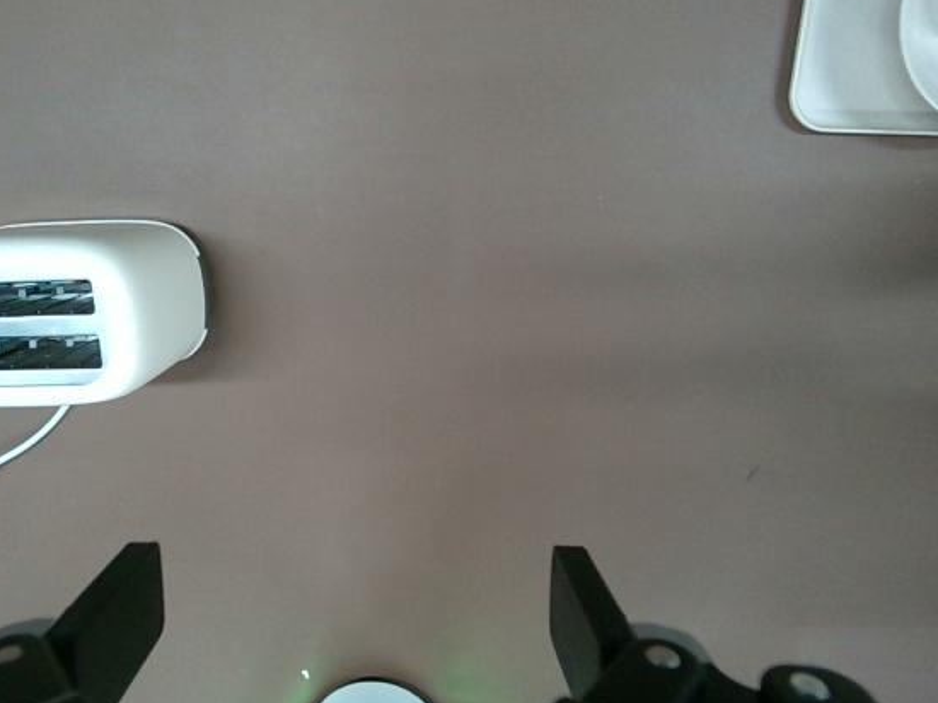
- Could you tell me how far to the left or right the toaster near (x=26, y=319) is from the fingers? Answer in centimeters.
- That's 27.5 cm left.
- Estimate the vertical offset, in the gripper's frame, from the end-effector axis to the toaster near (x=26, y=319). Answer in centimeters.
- Move 4.4 cm up.
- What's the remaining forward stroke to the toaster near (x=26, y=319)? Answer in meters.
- About 0.345 m, forward only.
